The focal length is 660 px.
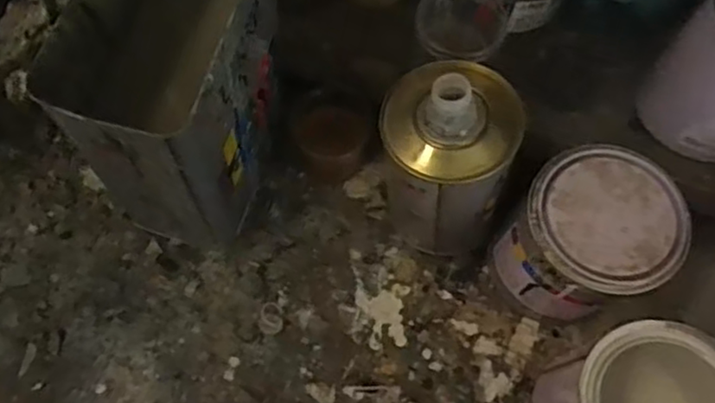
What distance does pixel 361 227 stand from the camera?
61.3 cm

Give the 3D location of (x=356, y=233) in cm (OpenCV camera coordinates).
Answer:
(-0.2, 2.9, 61.2)

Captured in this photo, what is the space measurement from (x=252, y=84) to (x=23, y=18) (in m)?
0.19

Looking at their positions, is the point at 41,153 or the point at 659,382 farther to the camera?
the point at 41,153

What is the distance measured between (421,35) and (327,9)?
14.5 cm

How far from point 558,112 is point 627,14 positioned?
9.8 cm

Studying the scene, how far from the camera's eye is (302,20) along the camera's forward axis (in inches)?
24.80

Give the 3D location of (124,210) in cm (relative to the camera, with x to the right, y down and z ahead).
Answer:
(-22.4, 0.9, 61.0)

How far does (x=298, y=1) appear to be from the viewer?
0.64 m

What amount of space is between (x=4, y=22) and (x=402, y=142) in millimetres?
325

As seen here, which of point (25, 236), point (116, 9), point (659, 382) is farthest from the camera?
point (25, 236)

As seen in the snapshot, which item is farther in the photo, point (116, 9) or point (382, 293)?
point (382, 293)

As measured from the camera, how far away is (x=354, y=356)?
22.56 inches

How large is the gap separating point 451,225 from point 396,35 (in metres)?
0.21

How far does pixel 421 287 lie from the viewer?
597 mm

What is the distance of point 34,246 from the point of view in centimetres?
59.1

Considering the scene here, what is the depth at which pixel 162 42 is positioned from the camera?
1.547ft

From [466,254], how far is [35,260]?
0.40m

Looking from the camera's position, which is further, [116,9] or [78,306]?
[78,306]

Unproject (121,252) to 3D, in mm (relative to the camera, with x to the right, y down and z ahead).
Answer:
(-219, 48, 591)

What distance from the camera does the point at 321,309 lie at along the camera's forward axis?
1.927 ft

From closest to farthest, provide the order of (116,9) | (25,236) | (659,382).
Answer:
1. (116,9)
2. (659,382)
3. (25,236)

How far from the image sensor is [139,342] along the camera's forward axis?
0.57 metres
